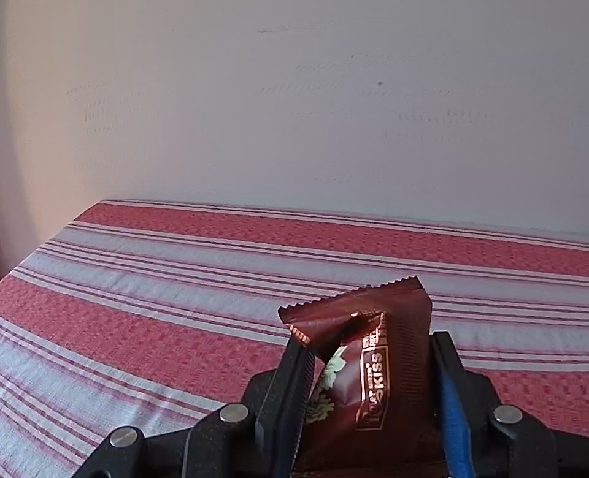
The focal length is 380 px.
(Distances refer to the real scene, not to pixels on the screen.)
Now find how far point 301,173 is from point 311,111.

Roughly 6.7 centimeters in a straight line.

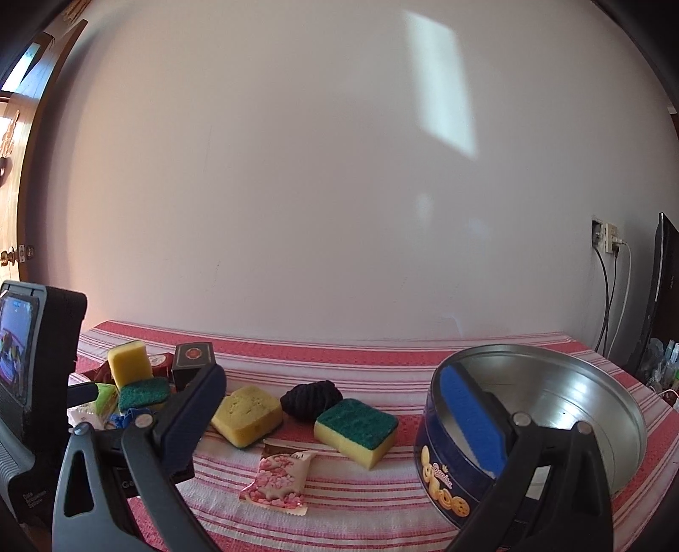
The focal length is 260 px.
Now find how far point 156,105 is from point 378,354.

Roughly 70.7 centimeters in a straight line.

